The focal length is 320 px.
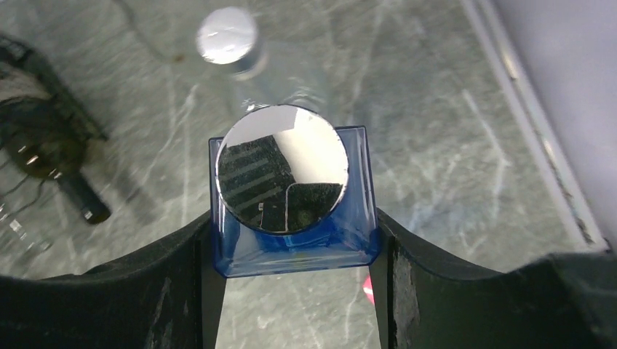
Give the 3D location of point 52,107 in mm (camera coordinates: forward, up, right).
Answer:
(399, 84, -334)

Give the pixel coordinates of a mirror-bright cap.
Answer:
[284,167]

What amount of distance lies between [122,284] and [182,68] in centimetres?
42.7

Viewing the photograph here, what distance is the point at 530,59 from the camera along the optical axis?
386 mm

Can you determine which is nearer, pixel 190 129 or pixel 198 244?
pixel 198 244

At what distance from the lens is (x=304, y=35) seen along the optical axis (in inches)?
16.07

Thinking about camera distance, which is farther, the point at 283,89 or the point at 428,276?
the point at 283,89

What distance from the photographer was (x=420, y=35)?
387mm

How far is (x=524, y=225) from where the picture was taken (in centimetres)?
35.5

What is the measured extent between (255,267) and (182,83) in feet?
1.275

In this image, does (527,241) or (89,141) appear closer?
(527,241)

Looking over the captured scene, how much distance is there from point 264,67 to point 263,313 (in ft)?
1.018

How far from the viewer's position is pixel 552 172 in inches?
14.06

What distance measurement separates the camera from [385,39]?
392 millimetres

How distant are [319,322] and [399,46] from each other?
352 mm

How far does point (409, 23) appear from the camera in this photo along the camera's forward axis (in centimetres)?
39.0

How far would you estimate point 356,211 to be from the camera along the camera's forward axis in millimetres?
113

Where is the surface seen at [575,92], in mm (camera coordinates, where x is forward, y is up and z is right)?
(342, 88, 287)
